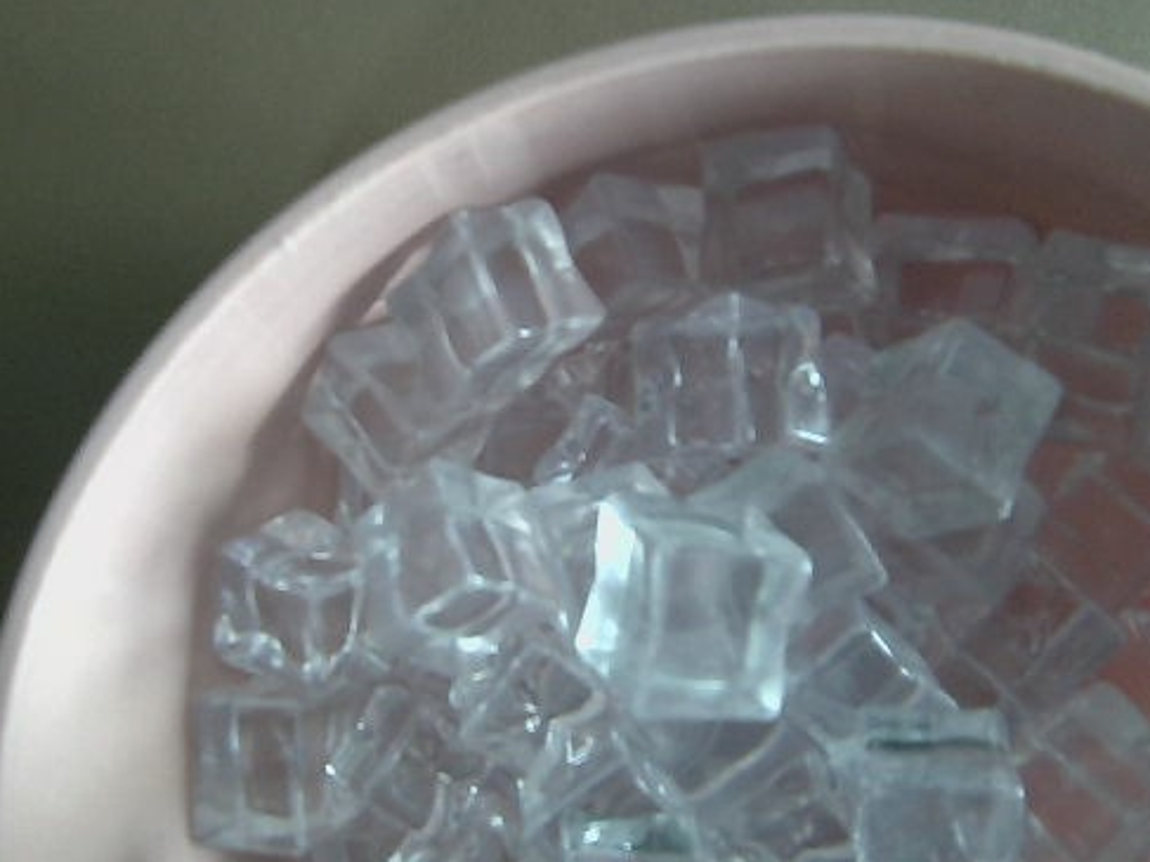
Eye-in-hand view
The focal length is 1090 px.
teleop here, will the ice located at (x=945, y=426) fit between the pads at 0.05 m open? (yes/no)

Yes.

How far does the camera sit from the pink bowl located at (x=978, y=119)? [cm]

About 13.7 cm.

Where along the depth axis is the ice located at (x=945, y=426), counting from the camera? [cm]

About 15.5 cm.

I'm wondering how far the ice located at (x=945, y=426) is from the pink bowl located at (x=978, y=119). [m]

About 0.043 m.

